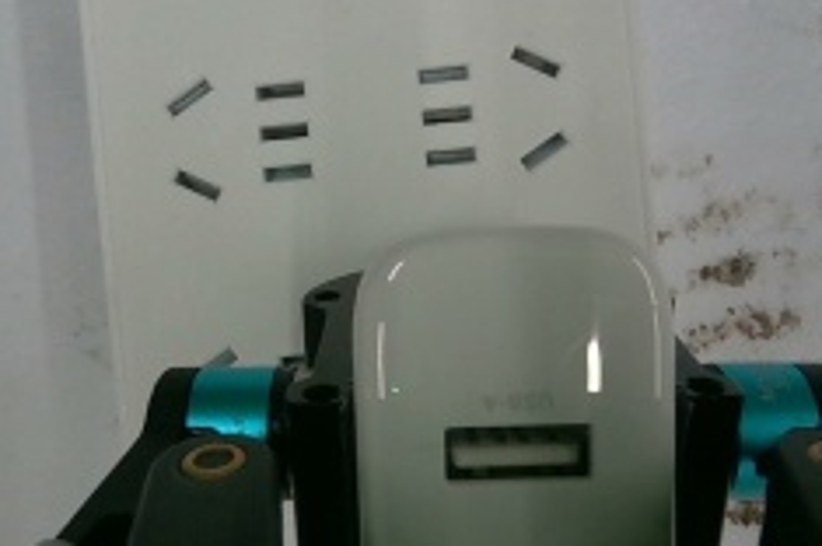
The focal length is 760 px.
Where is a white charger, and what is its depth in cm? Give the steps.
Pixel: (515, 488)
Opposite edges: (358, 472), (673, 472)
Size in pixels = 673 − 358 = 315 px
Real size ≈ 3.1 cm
Depth = focal length × real size ÷ size in pixels = 760 × 3.1 ÷ 315 = 7.5 cm
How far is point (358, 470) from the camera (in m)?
0.079
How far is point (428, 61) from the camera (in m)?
0.116
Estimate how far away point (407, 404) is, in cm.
7.5
